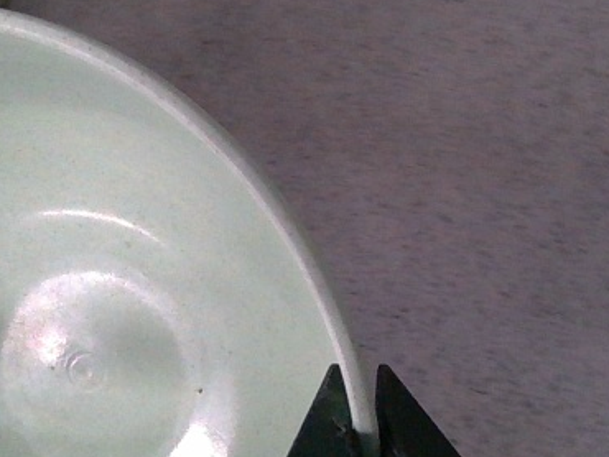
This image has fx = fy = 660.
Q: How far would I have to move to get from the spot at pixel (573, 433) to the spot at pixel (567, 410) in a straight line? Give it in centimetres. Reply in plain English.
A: Around 1.0 centimeters.
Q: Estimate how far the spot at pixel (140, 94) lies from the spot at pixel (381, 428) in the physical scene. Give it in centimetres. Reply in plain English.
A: It comes to 5.6 centimeters.
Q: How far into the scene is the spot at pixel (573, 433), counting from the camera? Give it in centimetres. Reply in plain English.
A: 28.9 centimeters.
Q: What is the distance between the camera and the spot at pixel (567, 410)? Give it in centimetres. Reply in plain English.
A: It's roughly 29.2 centimeters from the lens.
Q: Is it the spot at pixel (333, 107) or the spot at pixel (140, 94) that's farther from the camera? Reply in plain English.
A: The spot at pixel (333, 107) is further.
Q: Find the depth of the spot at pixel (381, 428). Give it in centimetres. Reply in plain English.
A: The depth is 8.5 centimeters.
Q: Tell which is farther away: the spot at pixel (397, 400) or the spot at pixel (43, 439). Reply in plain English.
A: That would be the spot at pixel (43, 439).
